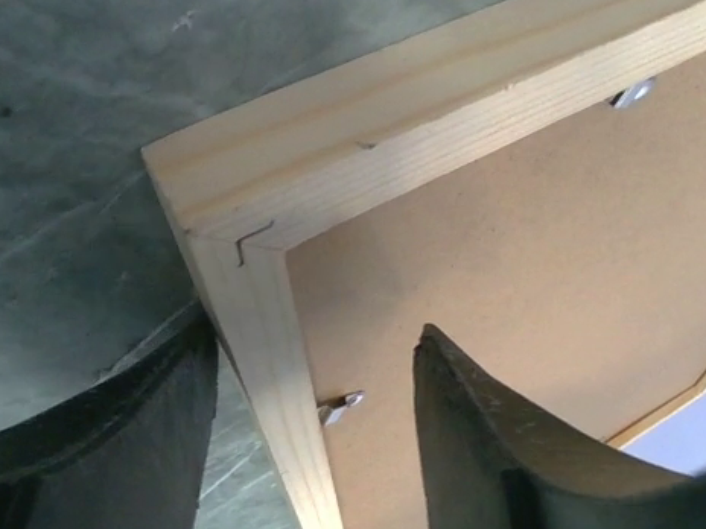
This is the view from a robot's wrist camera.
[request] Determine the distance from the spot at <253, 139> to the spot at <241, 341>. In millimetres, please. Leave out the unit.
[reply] 39
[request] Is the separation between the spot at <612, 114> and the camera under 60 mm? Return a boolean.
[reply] false
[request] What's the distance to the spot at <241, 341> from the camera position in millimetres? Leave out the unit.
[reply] 122
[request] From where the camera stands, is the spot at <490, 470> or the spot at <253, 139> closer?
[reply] spot at <490, 470>
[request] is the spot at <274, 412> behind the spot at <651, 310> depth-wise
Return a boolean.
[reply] false
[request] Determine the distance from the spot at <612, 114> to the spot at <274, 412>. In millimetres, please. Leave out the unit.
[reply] 104
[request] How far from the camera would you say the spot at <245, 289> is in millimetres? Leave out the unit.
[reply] 111
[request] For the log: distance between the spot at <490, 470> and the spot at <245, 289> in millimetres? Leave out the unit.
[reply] 57
